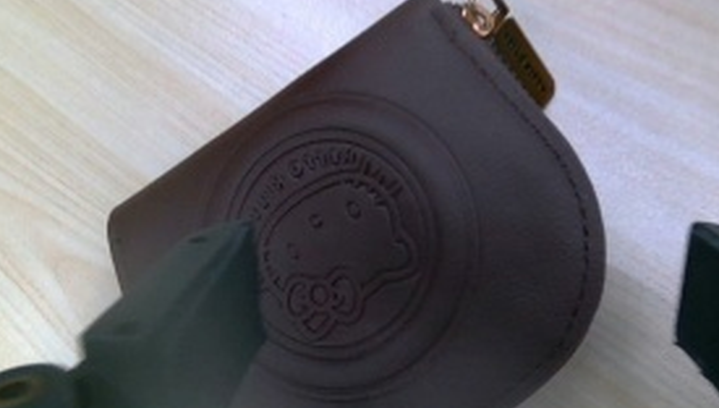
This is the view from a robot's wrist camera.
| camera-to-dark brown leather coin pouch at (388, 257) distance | 11.7 centimetres. |
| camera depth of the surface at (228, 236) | 9.1 centimetres. |
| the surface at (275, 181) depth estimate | 12.6 centimetres. |
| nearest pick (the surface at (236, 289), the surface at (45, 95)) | The surface at (236, 289). |
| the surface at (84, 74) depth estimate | 18.6 centimetres. |
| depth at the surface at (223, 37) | 17.3 centimetres. |
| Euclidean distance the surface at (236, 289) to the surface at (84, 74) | 12.9 centimetres. |
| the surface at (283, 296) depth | 12.4 centimetres. |
